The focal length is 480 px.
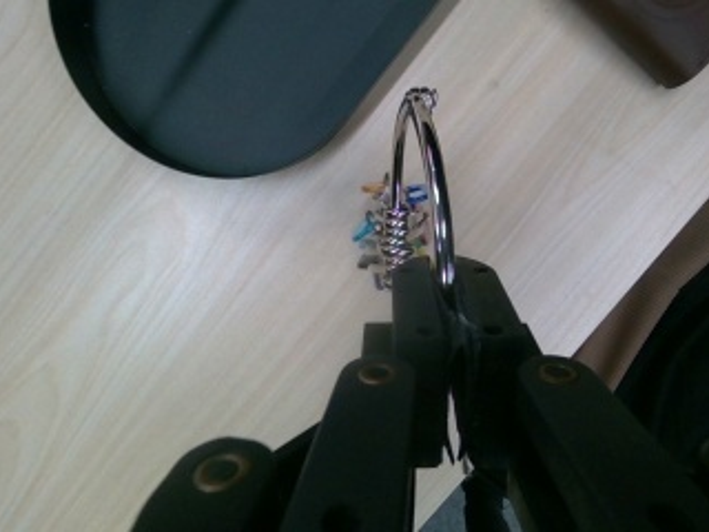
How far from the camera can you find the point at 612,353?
354 mm

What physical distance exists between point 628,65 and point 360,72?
0.16 m

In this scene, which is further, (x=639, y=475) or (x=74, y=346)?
(x=74, y=346)

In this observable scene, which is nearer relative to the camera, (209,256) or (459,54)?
(459,54)

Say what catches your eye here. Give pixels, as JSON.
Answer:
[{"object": "key ring", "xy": [424, 176]}]

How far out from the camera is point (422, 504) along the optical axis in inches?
12.34

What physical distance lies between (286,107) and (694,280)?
31.6 cm

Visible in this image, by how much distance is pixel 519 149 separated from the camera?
277mm

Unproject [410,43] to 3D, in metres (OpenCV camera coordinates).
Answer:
(0.032, -0.124, 0.266)

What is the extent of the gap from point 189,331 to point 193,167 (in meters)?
0.10

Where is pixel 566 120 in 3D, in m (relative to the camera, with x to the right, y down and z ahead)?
(0.125, -0.086, 0.274)

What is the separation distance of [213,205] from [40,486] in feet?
0.69

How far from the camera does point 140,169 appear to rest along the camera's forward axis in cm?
27.8

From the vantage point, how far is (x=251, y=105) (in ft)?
0.89

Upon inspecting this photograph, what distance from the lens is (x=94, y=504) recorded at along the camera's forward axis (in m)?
0.32

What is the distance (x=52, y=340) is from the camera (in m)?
0.30

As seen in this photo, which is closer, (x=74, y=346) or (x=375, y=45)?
(x=375, y=45)

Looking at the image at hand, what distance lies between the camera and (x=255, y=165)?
0.914ft
